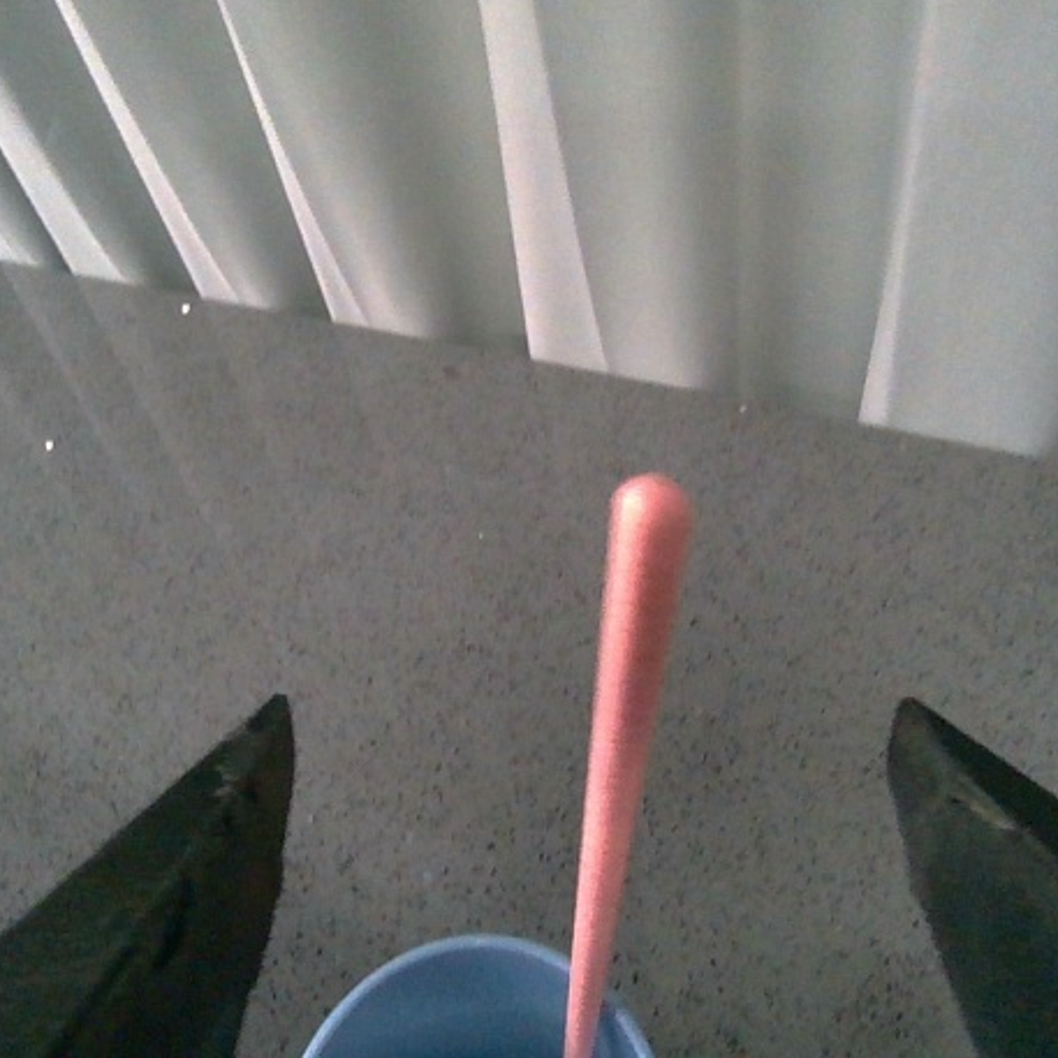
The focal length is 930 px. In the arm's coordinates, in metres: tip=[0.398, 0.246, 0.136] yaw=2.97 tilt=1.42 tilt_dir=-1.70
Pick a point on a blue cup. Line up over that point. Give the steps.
Blue cup: at (468, 994)
Going straight down, the gripper lands: below the image
Offset right in the image ≈ -0.044 m
Offset up in the image ≈ 0.030 m
Image right, in the arm's axes = (cos(yaw), sin(yaw)) = (cos(2.97), sin(2.97)) = (-0.985, 0.171)
Image up, in the arm's axes = (-sin(yaw), cos(yaw)) = (-0.171, -0.985)
Move = offset right * image right + offset up * image up = -0.044 * (-0.985, 0.171) + 0.030 * (-0.171, -0.985) = (0.038, -0.037) m
New position = tip + move = (0.398, 0.246) + (0.038, -0.037) = (0.436, 0.209) m
Length of the move = sqrt(0.038^2 + (-0.037)^2) = 0.053 m
Lined up already (within 0.02 m)? 0.053 >= 0.02, so no
